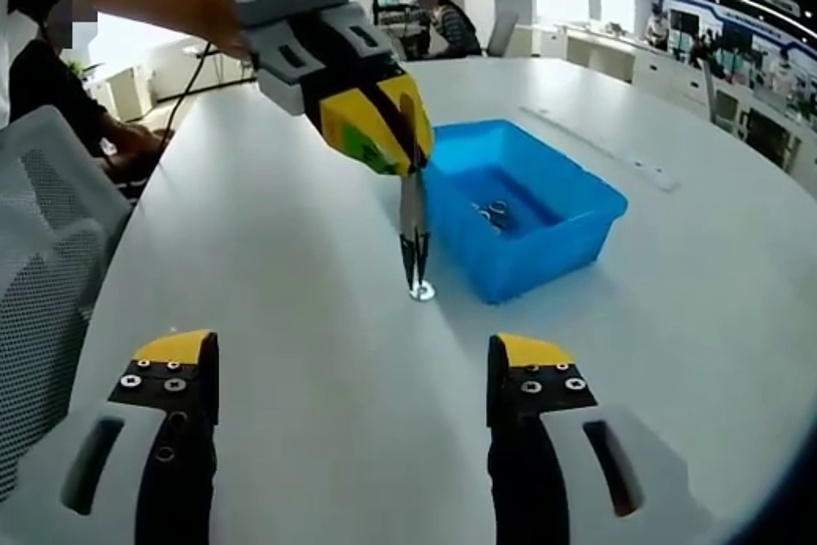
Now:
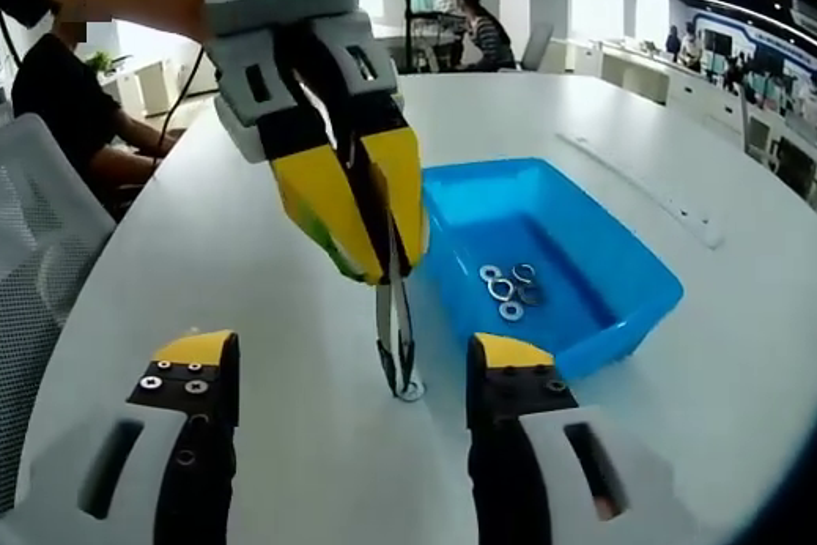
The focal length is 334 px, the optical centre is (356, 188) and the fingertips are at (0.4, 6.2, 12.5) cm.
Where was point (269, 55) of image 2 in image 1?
[293, 38]
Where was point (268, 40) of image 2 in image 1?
[287, 27]
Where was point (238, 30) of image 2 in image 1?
[264, 22]
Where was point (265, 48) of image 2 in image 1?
[287, 33]
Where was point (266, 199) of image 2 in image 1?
[260, 177]
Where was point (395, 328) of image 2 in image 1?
[414, 221]
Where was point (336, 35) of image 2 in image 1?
[340, 19]
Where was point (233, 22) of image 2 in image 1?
[260, 16]
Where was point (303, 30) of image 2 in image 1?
[314, 18]
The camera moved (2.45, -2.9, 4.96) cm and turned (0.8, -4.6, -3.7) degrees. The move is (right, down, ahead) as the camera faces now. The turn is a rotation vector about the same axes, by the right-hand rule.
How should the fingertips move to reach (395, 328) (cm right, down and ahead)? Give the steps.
Same point in image 1: (414, 221)
Lens distortion: too large to triangulate
Depth by eye ≈ 11.8 cm
Right of the camera ≈ 1.5 cm
Down from the camera ≈ 5.3 cm
Offset = (right, down, depth) - fingertips = (1.5, 5.3, 11.8) - (0.4, 6.2, 12.5) = (1.1, -0.9, -0.7) cm
Would the fingertips close on that exact spot? yes
